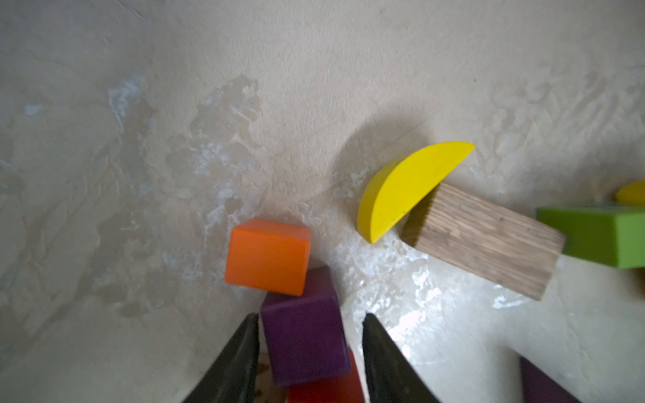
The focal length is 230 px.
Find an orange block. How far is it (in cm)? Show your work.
Pixel: (269, 256)
Edge pixels: (229, 249), (308, 262)
Apparent size = sqrt((308 - 229)**2 + (262 - 249)**2) = 80 px
Actual size ~ 2.8 cm
Depth = focal length * actual size / apparent size = 230 * 2.8 / 80 = 8.1 cm
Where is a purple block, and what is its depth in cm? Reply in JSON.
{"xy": [303, 335], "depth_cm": 7.8}
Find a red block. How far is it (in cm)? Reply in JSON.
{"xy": [324, 389], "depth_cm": 8.1}
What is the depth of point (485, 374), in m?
0.108
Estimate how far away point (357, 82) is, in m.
0.101
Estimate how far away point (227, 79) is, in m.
0.101
